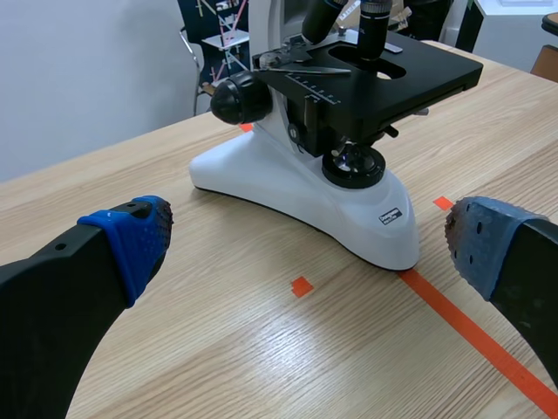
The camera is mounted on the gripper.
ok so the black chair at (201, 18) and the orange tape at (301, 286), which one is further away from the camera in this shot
black chair
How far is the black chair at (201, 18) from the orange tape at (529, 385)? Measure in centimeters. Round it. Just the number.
144
